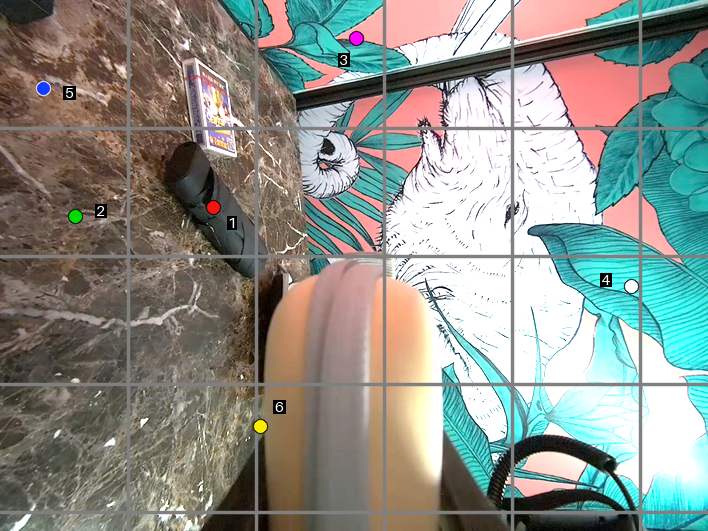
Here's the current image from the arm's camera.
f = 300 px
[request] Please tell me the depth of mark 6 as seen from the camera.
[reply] 42.8 centimeters.
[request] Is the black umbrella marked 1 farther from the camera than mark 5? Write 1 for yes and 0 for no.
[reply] 1
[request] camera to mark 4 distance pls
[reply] 66.0 centimeters.
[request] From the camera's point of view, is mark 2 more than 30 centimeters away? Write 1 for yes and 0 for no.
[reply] 0
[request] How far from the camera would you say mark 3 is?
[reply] 58.1 centimeters.
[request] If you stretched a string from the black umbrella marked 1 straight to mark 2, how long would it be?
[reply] 11.1 centimeters.
